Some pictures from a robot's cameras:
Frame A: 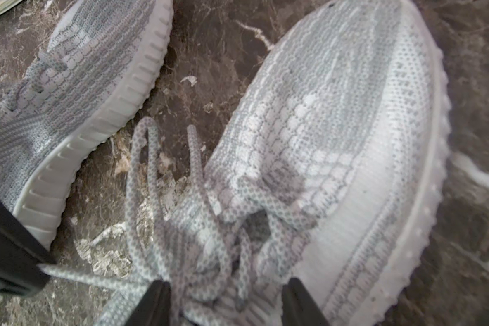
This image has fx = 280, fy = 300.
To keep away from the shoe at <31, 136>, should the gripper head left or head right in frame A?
right
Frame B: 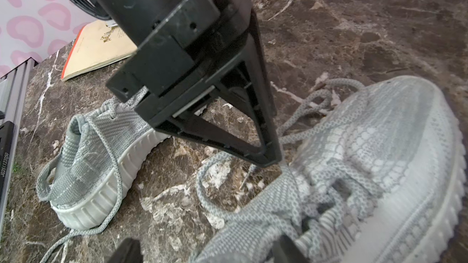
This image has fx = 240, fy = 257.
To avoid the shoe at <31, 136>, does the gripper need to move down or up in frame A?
down
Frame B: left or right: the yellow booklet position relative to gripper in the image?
left
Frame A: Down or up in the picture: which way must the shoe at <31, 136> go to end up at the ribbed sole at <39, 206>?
down
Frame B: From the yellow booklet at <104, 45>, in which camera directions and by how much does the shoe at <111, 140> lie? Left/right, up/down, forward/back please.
right by 3.8 in / down by 5.8 in / back by 8.5 in
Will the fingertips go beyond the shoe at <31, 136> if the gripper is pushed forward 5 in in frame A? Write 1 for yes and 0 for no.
1
